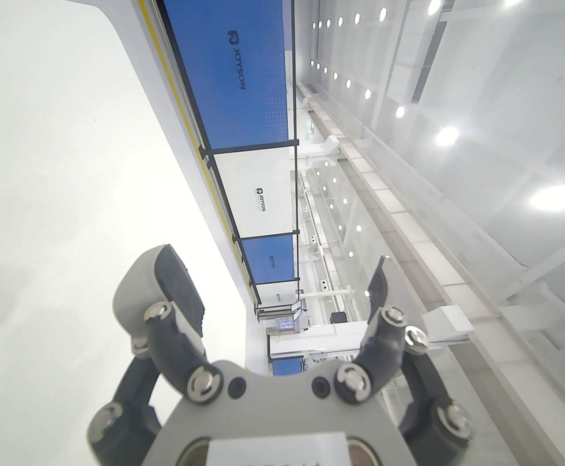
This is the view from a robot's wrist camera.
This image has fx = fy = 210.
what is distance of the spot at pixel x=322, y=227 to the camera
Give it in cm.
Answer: 635.3 centimeters
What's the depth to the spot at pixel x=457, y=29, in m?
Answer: 2.642 meters
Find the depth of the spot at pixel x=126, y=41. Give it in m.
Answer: 1.166 meters
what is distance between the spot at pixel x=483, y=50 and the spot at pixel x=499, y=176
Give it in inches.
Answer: 64.9 inches
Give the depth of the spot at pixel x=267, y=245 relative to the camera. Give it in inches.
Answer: 118.5 inches
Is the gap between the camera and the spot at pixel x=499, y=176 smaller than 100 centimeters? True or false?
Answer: False
